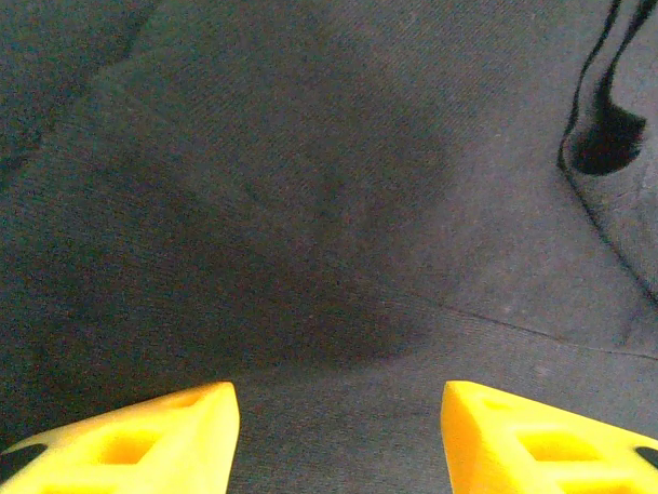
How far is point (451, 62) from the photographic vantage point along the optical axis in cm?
11.0

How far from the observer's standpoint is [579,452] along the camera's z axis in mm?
67

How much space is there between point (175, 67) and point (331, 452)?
0.096 meters

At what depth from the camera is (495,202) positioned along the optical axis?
4.83 inches

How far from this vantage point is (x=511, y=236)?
12.7cm

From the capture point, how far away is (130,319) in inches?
3.21

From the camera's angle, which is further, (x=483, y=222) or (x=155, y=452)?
(x=483, y=222)

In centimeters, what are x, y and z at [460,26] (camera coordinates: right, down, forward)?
(3.5, -5.8, 11.0)

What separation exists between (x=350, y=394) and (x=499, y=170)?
7.5 cm

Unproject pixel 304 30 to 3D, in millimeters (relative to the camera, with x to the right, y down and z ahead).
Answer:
(-5, -46, 91)

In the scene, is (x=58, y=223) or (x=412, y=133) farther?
(x=412, y=133)

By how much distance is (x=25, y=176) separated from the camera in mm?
71

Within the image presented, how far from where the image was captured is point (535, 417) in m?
0.072

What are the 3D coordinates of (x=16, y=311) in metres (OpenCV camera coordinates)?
(-0.054, 0.011, 0.073)

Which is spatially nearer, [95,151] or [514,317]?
[95,151]

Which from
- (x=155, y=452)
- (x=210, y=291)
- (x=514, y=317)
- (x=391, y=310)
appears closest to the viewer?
(x=155, y=452)

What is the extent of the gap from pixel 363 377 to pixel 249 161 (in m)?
0.061

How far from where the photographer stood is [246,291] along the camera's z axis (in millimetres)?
91

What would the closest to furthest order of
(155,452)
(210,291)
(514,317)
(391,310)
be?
(155,452) → (210,291) → (391,310) → (514,317)

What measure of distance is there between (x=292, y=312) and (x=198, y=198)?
3.3cm

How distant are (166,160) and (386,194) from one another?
51 millimetres

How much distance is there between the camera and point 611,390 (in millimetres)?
166

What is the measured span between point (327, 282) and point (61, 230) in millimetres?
54
